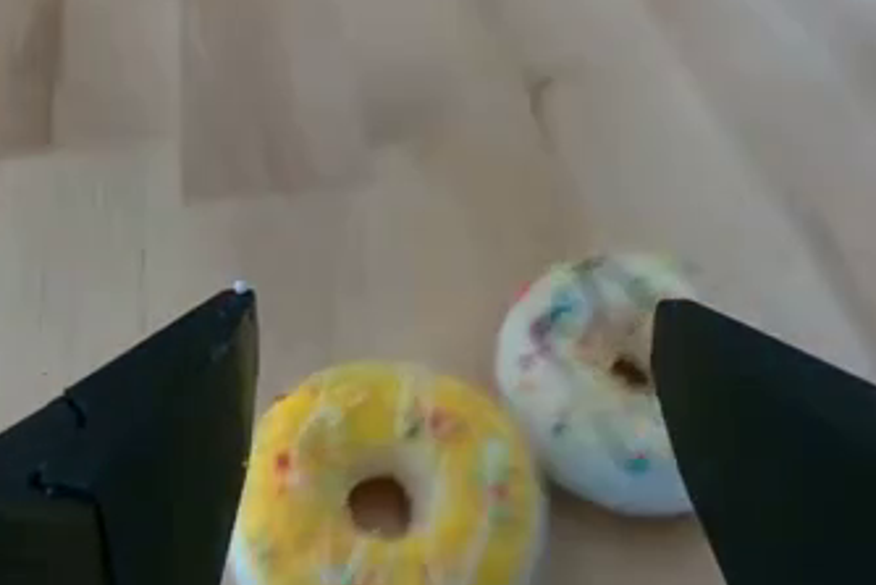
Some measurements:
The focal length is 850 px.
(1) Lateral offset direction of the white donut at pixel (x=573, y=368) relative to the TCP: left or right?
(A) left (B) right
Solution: B
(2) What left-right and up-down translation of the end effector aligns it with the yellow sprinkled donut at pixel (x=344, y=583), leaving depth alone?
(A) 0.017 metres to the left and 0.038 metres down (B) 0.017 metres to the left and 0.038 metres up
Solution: A
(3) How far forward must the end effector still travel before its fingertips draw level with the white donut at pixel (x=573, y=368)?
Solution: 0.027 metres.
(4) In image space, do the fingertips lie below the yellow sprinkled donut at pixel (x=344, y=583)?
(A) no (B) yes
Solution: A
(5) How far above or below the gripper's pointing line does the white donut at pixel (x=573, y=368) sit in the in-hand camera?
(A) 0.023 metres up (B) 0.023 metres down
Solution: B
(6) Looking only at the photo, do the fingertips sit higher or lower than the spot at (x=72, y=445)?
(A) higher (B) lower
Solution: A
